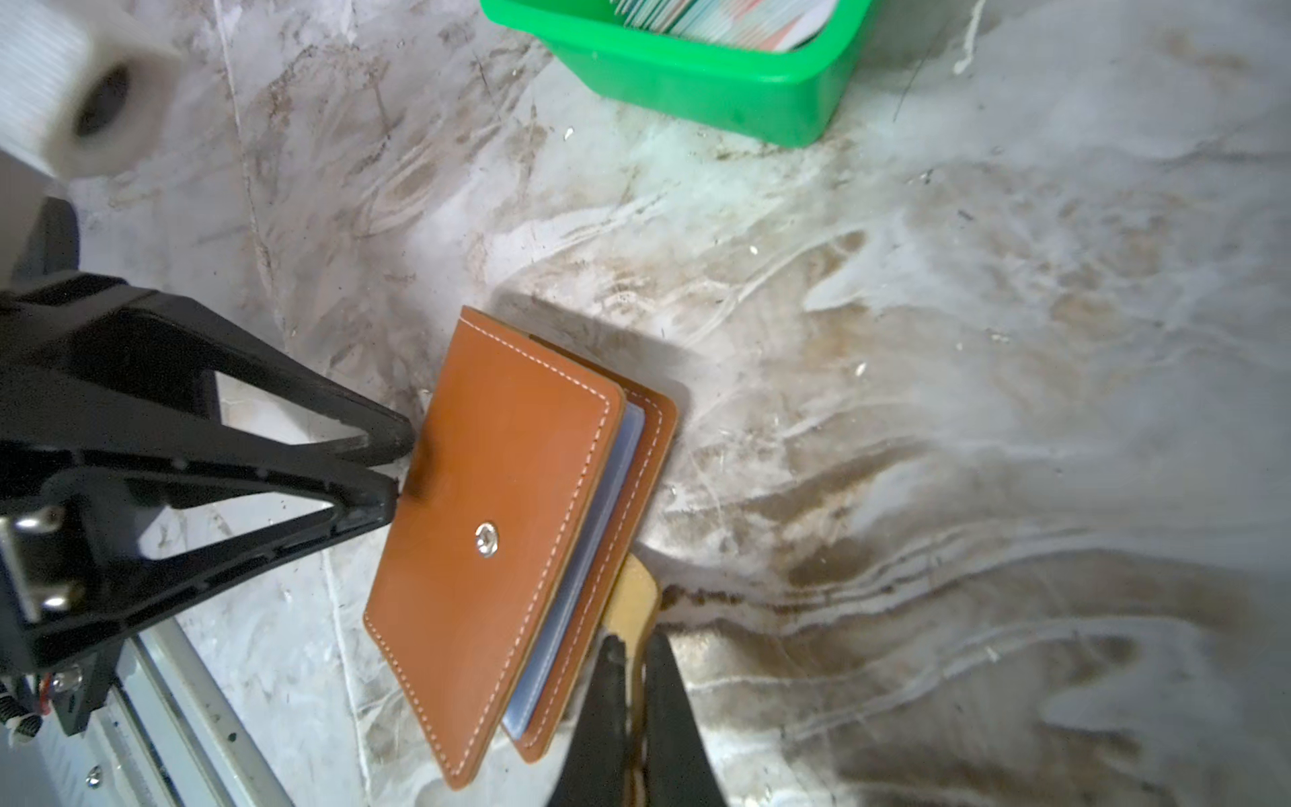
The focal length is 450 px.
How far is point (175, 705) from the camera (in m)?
0.226
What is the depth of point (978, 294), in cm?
10.1
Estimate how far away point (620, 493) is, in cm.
12.1
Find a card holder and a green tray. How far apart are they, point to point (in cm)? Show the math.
Card holder: pixel (526, 407), depth ≈ 12.2 cm
Green tray: pixel (777, 110), depth ≈ 10.1 cm
Offset across the image ≈ 8.7 cm
Depth offset = 12.2 - 10.1 = 2.1 cm
Straight-line distance = sqrt(offset across the image^2 + depth offset^2) = sqrt(8.7^2 + 2.1^2) = 8.9 cm
